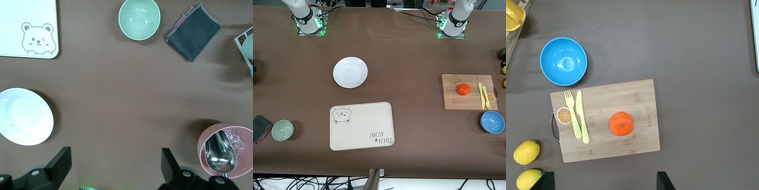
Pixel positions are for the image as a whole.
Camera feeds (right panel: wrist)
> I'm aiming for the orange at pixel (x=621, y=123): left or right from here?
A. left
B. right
B
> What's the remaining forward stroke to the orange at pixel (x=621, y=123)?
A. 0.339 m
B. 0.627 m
A
